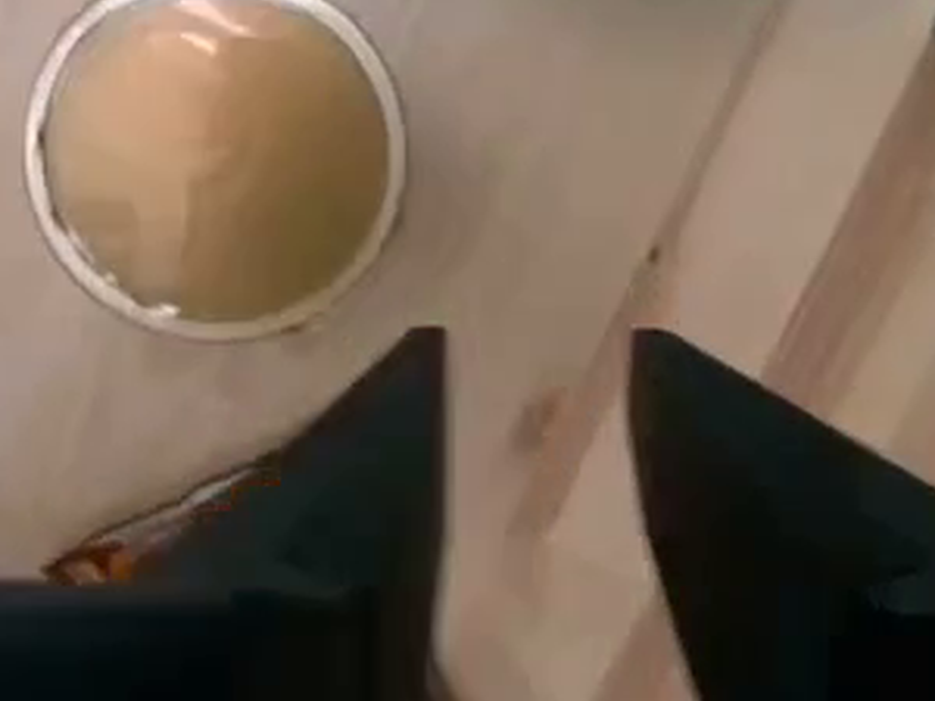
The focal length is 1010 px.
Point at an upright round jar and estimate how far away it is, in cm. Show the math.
Pixel: (213, 151)
Endpoints: (26, 154), (406, 154)
Apparent span = 406 - 26 = 380 px
Physical span ≈ 9.7 cm
Distance from the camera = focal length · physical span / apparent span = 1010 · 9.7 / 380 = 25.8 cm
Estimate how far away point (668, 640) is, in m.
0.292
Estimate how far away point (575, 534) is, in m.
0.285
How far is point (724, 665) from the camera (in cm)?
7.8
